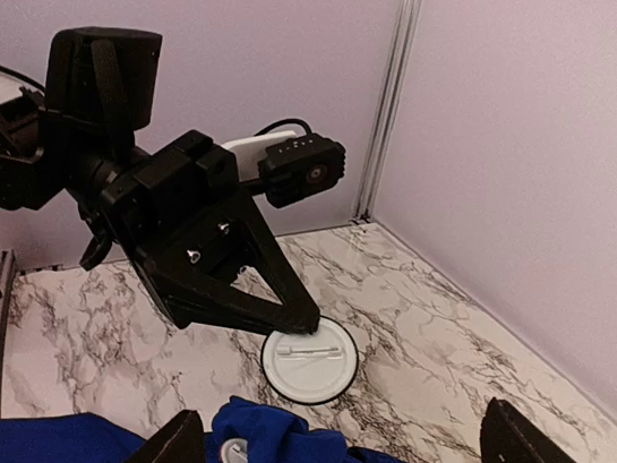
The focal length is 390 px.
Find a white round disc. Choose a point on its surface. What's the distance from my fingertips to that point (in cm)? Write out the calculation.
Where the fingertips would meet: at (340, 432), depth ≈ 9.4 cm
White round disc: at (311, 370), depth ≈ 16.2 cm
Ahead = object depth - fingertip depth = 16.2 - 9.4 = 6.8 cm
Right of the fingertips ≈ -1.2 cm
Down from the fingertips ≈ 0.7 cm
Total distance = √(ahead² + right² + down²) = √(6.8² + (-1.2)² + 0.7²) = 6.9 cm
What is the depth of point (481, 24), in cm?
57.9
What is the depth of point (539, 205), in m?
0.550
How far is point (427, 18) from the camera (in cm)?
67.5
